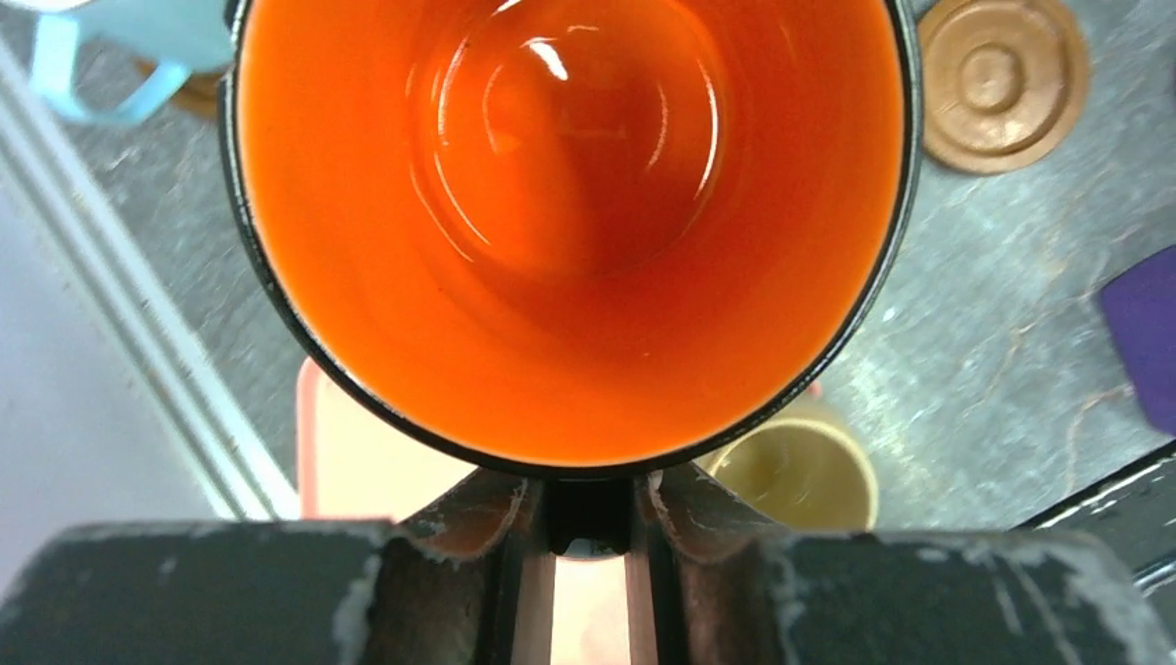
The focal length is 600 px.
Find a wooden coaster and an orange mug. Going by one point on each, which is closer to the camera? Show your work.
Wooden coaster: at (1006, 63), depth ≈ 34.6 cm
Orange mug: at (573, 193), depth ≈ 14.4 cm
Depths: 14.4 < 34.6
Closer: orange mug
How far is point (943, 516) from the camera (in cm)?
37.5
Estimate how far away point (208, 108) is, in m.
0.334
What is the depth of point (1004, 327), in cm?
36.6
